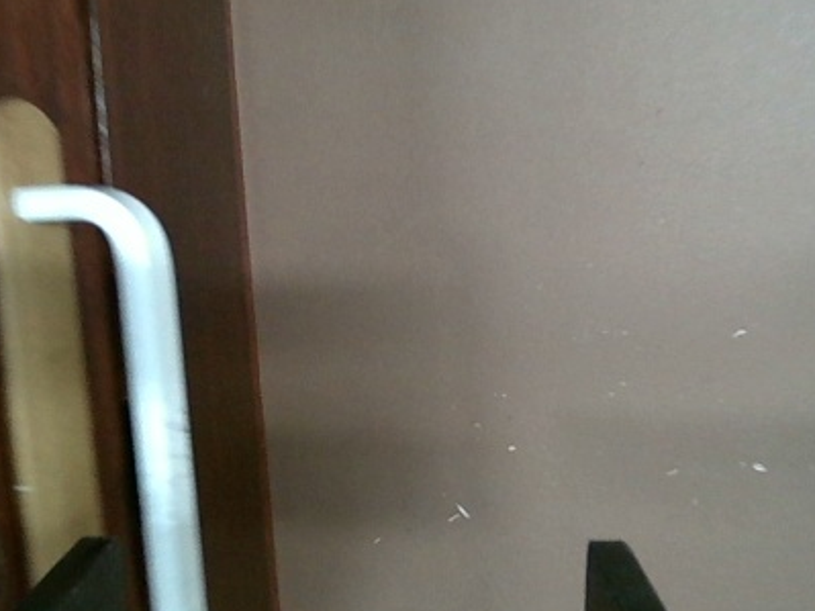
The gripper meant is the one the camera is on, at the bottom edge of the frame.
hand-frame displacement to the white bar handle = Left: 0.05 meters, then up: 0.07 meters, then forward: 0.02 meters.
